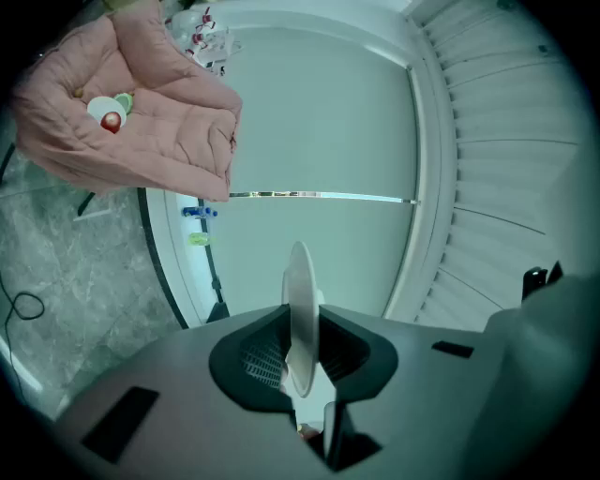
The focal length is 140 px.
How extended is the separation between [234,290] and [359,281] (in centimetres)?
130.0

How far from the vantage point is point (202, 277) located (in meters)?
1.062

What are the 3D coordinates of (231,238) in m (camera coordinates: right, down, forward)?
(-0.552, 0.014, 1.074)

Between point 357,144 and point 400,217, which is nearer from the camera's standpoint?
point 357,144

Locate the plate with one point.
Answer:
[300, 281]

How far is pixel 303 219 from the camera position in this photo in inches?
44.84

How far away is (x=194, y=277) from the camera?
932 millimetres

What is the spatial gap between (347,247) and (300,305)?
1286mm

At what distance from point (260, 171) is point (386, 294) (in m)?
2.076

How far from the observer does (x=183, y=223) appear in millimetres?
812

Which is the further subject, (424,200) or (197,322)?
(424,200)

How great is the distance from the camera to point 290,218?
111.6 cm

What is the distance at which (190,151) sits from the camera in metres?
0.396

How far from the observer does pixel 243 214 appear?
1038mm

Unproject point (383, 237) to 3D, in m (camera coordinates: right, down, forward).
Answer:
(0.887, 0.009, 1.364)

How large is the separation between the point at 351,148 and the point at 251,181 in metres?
0.853

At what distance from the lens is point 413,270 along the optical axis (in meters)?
1.422
